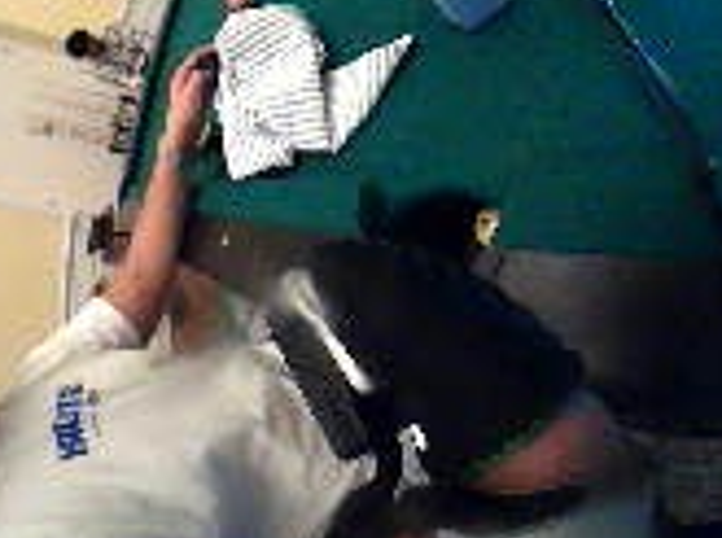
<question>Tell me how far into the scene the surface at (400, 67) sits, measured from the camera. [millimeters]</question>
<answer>Looking through the camera, the surface at (400, 67) is about 301 mm away.</answer>
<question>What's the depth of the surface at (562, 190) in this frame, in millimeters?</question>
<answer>From the lens, the surface at (562, 190) is about 218 mm away.</answer>
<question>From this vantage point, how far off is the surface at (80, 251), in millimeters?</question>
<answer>From the lens, the surface at (80, 251) is about 2241 mm away.</answer>
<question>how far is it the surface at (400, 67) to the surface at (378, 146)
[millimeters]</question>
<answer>The Euclidean distance from the surface at (400, 67) to the surface at (378, 146) measures 85 mm.</answer>
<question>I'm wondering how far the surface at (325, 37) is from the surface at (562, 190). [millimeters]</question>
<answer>In the real scene, the surface at (562, 190) and the surface at (325, 37) are separated by 345 mm, point to point.</answer>
